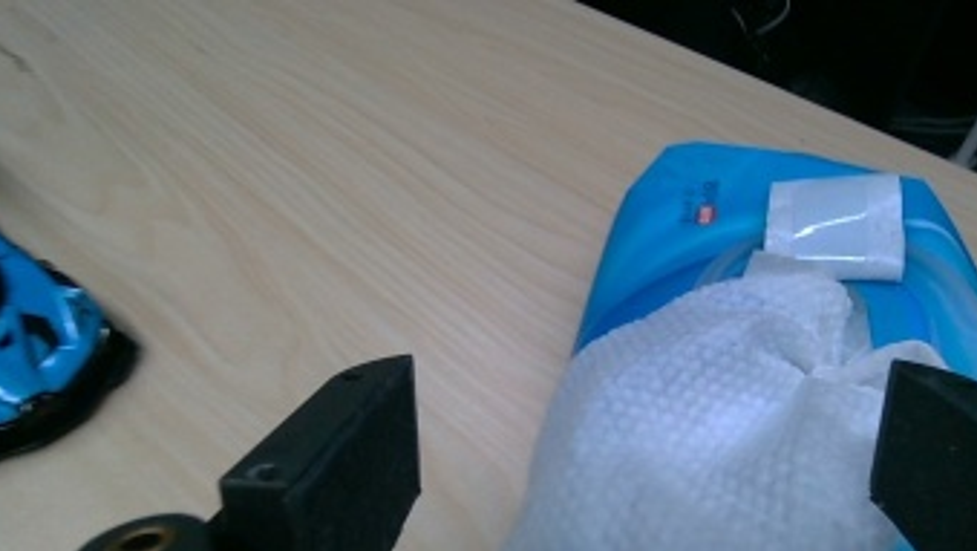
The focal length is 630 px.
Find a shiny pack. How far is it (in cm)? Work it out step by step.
Position in the image: (796, 229)
Edges: (768, 227), (903, 227)
Size in pixels = 903 - 768 = 135 px
True size ~ 3.6 cm
Depth = focal length * true size / size in pixels = 630 * 3.6 / 135 = 16.8 cm
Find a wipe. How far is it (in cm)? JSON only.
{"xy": [696, 506], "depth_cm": 11.4}
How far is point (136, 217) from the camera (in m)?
0.266
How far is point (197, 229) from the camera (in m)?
0.266
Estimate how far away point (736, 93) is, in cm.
40.9
